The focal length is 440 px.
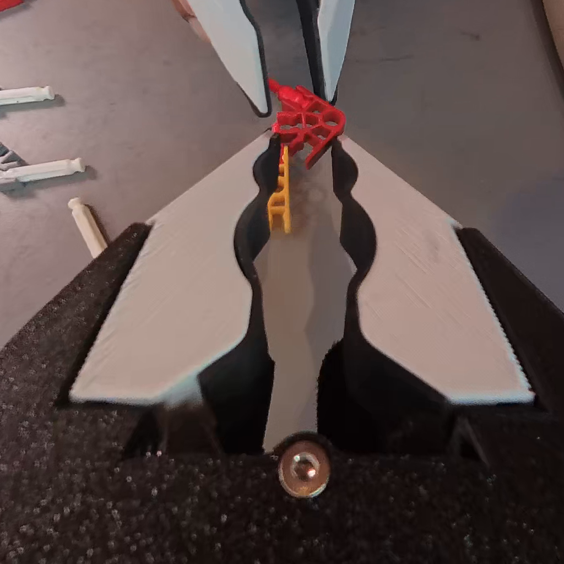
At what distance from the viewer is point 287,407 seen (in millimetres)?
164

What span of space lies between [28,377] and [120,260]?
0.084 feet

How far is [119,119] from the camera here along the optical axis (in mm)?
195

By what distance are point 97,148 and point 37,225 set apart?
1.56 inches

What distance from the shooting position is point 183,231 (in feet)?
0.32

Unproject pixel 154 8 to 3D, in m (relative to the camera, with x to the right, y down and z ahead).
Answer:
(-0.066, -0.142, 0.210)

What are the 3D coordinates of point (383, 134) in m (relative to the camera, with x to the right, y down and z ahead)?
(0.046, -0.067, 0.187)

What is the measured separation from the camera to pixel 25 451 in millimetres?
66

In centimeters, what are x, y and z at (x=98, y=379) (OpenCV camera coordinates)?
(-2.7, 1.3, 7.2)

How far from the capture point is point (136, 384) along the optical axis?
7.1 centimetres

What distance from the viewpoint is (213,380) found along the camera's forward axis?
72 millimetres

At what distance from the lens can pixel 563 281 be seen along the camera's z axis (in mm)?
168

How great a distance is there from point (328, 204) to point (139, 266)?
10.7 cm

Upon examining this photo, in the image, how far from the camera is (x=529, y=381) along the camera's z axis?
68mm

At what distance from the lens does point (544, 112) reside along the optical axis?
0.18 meters
